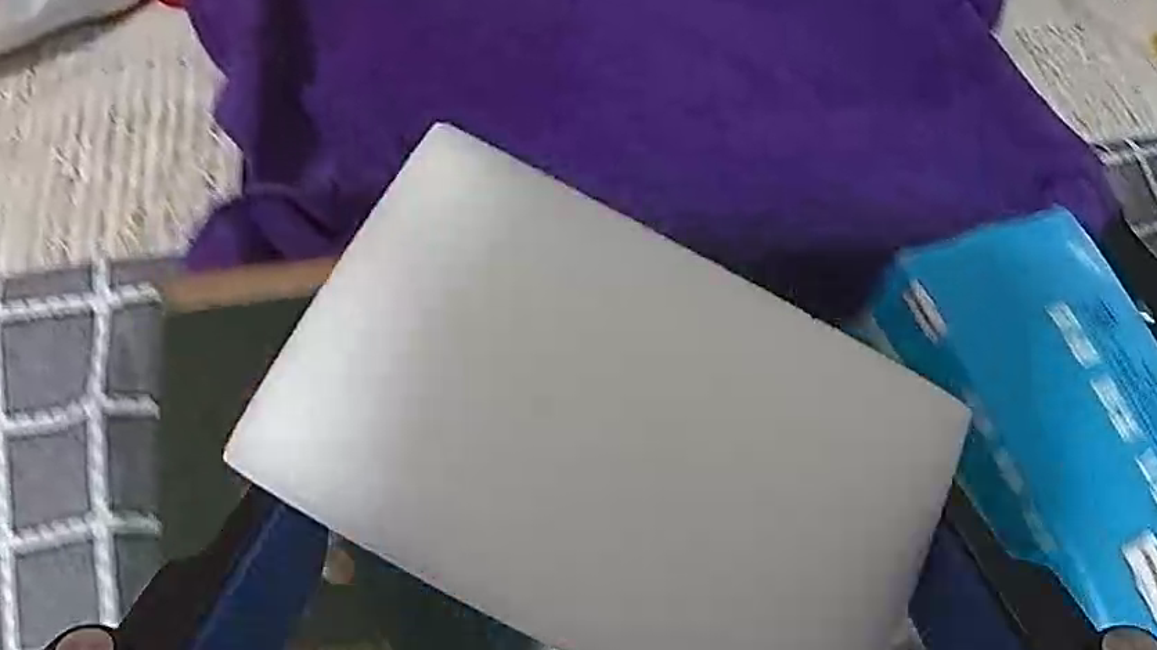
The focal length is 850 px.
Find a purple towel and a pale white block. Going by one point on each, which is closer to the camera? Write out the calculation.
Purple towel: pixel (800, 97), depth ≈ 36.5 cm
Pale white block: pixel (547, 410), depth ≈ 9.3 cm
Comparison: 9.3 < 36.5
Answer: pale white block
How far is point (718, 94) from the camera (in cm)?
35.8
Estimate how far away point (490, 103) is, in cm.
33.7
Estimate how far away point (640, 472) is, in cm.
9.2
